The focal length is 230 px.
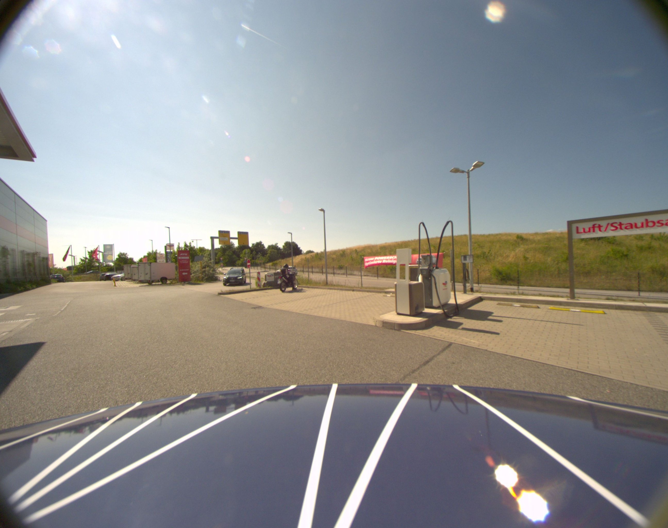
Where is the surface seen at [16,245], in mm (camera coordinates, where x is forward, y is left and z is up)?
(21391, 29090, 1961)

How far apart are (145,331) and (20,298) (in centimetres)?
1832

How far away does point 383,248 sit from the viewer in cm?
5003

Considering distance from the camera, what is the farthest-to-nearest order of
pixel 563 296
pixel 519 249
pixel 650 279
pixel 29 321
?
pixel 519 249, pixel 650 279, pixel 563 296, pixel 29 321

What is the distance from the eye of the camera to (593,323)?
5692 mm

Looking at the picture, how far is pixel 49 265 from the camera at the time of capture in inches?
1283

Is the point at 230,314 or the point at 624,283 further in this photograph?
the point at 624,283

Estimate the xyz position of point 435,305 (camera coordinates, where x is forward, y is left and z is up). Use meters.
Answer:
(6.38, -2.72, -1.06)

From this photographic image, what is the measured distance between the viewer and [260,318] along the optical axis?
7874 millimetres

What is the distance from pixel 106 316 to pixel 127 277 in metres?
32.7

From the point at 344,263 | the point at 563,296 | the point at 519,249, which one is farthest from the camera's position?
the point at 344,263

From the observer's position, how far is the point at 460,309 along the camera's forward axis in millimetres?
7220

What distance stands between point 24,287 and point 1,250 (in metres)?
3.15

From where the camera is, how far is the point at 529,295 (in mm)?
14817

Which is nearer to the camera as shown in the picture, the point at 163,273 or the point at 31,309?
the point at 31,309

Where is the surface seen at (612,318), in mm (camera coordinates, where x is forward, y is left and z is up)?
(6031, -7136, -1329)

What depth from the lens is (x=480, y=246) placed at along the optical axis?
3600 centimetres

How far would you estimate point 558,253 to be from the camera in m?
28.6

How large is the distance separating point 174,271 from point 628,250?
51.5 m

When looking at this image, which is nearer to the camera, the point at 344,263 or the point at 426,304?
the point at 426,304

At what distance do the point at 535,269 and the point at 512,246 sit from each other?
1049cm

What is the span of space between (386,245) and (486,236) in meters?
20.3

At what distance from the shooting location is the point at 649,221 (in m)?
5.87
